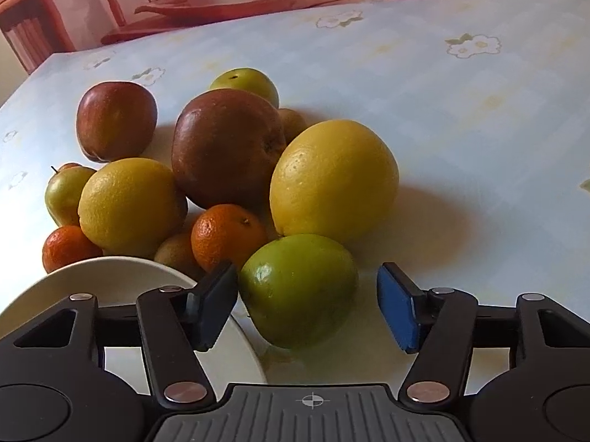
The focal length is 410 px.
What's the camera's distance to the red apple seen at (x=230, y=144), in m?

Around 0.198 m.

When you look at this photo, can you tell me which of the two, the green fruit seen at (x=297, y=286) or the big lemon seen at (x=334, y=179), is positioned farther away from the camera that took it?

The big lemon lies farther out.

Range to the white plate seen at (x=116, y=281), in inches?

The camera is 7.5 in from the white plate seen at (x=116, y=281).

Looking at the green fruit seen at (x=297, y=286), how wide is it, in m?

I'd estimate 0.039 m.

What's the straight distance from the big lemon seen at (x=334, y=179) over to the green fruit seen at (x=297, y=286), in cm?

My estimate is 5.6 cm.

